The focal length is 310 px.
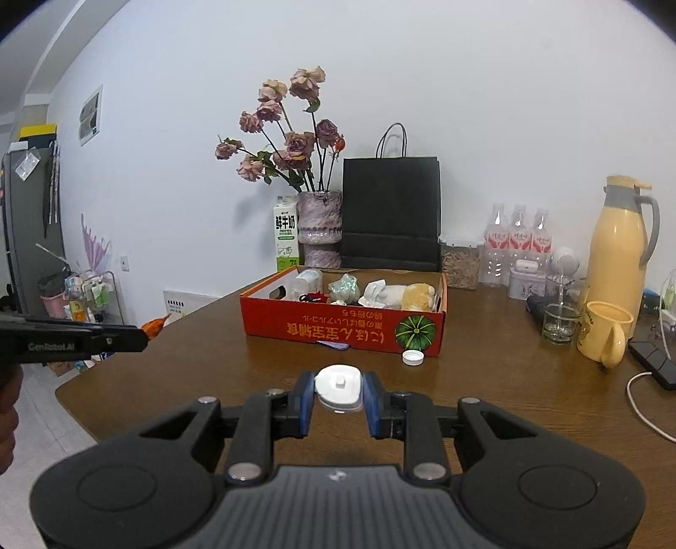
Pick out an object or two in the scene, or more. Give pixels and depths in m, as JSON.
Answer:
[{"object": "white round plastic tag", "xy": [339, 385], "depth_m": 0.132}, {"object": "purple scrap", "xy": [334, 345], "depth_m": 0.479}]

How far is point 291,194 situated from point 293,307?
2.009 ft

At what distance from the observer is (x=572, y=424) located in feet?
0.893

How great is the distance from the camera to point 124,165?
1271 millimetres

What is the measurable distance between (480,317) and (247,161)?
67.6 cm

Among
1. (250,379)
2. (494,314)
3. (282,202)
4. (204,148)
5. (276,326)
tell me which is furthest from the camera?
(204,148)

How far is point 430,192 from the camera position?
697mm

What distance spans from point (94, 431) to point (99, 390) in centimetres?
10.4

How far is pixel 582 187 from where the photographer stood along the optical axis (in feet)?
1.995

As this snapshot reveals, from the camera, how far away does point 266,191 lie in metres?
1.002

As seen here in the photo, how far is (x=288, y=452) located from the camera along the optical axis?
28.2 centimetres

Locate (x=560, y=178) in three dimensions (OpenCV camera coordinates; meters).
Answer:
(0.584, -0.334, 0.631)

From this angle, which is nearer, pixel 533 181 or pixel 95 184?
pixel 533 181

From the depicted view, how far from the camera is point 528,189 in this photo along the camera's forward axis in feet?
2.232

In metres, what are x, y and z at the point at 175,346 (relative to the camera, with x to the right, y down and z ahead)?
(-0.285, 0.072, 0.496)

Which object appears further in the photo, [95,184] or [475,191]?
[95,184]

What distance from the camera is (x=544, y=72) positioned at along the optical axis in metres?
0.533

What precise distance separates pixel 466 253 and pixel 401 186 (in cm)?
22.6
